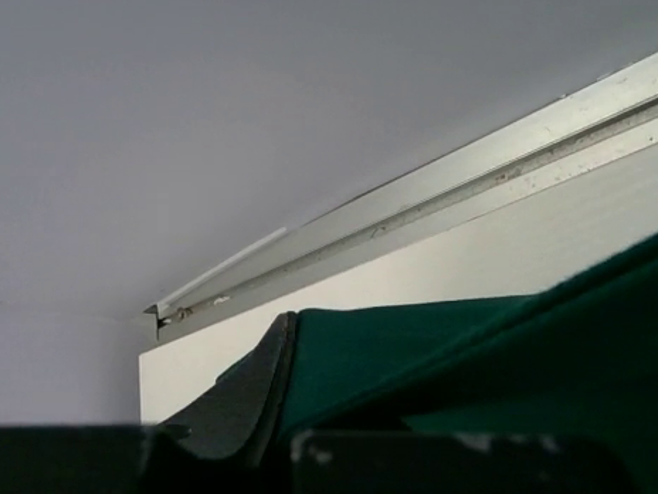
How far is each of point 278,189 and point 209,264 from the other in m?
0.129

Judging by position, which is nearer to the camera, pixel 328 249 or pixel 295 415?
pixel 295 415

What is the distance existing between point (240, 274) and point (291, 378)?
1.104ft

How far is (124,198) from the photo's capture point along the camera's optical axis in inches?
12.96

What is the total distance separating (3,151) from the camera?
0.267 metres

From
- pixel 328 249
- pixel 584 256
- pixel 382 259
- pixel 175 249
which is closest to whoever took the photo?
pixel 584 256

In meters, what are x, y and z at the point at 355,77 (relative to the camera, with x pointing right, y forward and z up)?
(0.011, 0.249, 0.075)

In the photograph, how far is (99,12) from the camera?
0.195 m

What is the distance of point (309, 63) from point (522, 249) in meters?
0.134

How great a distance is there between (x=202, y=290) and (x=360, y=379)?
0.382 m

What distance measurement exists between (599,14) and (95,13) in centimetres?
19.5

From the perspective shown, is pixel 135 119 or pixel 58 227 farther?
pixel 58 227

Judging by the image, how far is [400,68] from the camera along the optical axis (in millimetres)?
247

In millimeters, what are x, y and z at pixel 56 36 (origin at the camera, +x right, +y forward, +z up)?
(-100, 203, 77)

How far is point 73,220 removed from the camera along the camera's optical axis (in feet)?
1.146

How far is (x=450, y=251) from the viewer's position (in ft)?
0.982

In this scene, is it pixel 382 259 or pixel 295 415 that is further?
pixel 382 259

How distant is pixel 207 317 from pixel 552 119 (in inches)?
11.66

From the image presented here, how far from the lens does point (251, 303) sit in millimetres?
411

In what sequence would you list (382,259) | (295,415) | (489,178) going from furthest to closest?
(382,259)
(489,178)
(295,415)

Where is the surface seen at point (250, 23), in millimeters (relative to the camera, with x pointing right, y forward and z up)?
(-30, 210, 84)

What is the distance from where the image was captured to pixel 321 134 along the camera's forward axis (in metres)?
0.289

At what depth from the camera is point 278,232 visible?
0.397 metres
